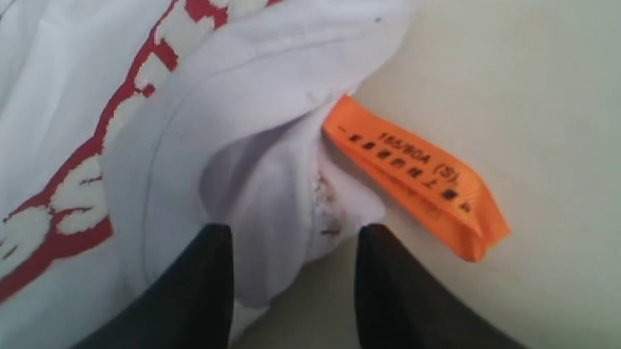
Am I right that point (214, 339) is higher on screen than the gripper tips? No.
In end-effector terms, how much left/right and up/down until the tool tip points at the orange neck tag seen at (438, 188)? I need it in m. Right 0.034m and up 0.015m.
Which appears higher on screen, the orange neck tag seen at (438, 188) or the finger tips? The orange neck tag seen at (438, 188).
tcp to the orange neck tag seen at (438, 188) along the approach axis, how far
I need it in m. 0.005m.
